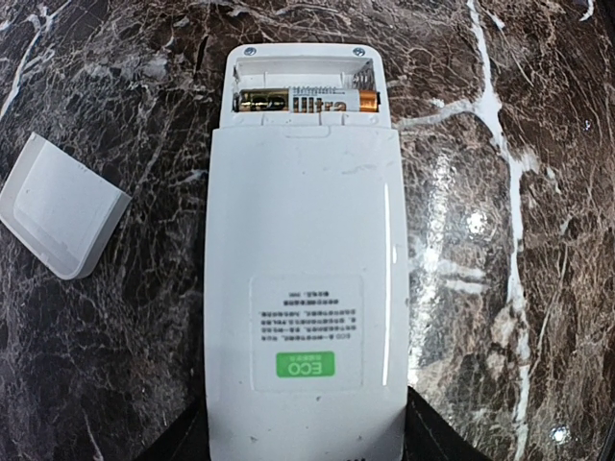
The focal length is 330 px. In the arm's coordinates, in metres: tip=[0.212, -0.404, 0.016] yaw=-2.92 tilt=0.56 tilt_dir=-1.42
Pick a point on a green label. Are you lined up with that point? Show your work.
Green label: at (293, 364)
Where the gripper would land: (307, 406)
Offset right in the image: about -0.004 m
Offset up in the image: about 0.018 m
Image right, in the arm's axes = (cos(yaw), sin(yaw)) = (cos(-2.92), sin(-2.92)) = (-0.976, -0.220)
Image up, in the arm's axes = (-sin(yaw), cos(yaw)) = (0.220, -0.976)
Move = offset right * image right + offset up * image up = -0.004 * (-0.976, -0.220) + 0.018 * (0.220, -0.976) = (0.008, -0.017) m
New position = tip + move = (0.212, -0.404) + (0.008, -0.017) = (0.220, -0.421) m
Length of the move = sqrt(0.008^2 + (-0.017)^2) = 0.019 m
Lined up (within 0.02 m)? 0.019 < 0.02, so yes
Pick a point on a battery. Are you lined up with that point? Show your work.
Battery: at (300, 100)
Where the gripper would land: (307, 406)
Offset right in the image: about -0.001 m
Offset up in the image: about 0.091 m
Image right, in the arm's axes = (cos(yaw), sin(yaw)) = (cos(-2.92), sin(-2.92)) = (-0.976, -0.220)
Image up, in the arm's axes = (-sin(yaw), cos(yaw)) = (0.220, -0.976)
Move = offset right * image right + offset up * image up = -0.001 * (-0.976, -0.220) + 0.091 * (0.220, -0.976) = (0.021, -0.089) m
New position = tip + move = (0.212, -0.404) + (0.021, -0.089) = (0.233, -0.493) m
Length of the move = sqrt(0.021^2 + (-0.089)^2) = 0.091 m
Lined up (within 0.02 m)? 0.091 >= 0.02, so no
